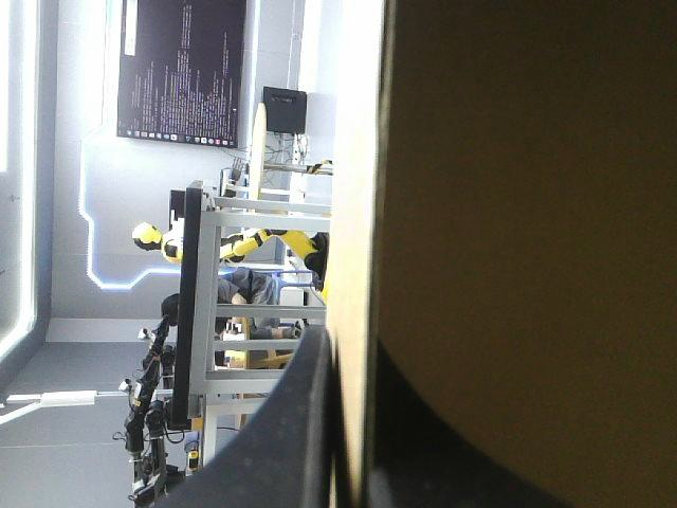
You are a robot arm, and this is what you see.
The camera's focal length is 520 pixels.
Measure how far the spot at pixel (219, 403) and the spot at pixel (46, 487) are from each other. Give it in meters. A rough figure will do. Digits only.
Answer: 2.4
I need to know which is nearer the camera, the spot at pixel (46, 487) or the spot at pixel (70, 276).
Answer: spot at pixel (46, 487)
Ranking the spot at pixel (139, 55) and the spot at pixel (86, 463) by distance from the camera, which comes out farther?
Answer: spot at pixel (139, 55)
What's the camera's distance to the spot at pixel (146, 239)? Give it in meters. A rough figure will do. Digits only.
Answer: 3.3
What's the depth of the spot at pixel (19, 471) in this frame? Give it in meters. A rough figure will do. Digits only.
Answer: 3.5
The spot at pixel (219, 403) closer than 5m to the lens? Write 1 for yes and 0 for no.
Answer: 1
